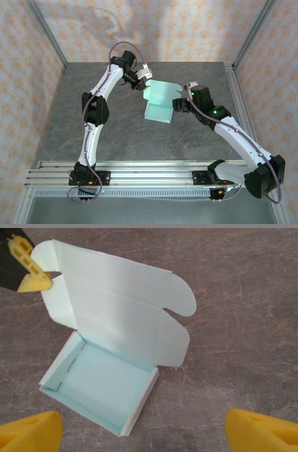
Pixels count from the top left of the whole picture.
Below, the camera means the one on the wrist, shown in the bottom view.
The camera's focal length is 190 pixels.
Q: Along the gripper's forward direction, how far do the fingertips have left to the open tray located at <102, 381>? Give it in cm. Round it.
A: 19 cm
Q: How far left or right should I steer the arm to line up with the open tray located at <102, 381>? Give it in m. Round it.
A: left 0.06 m
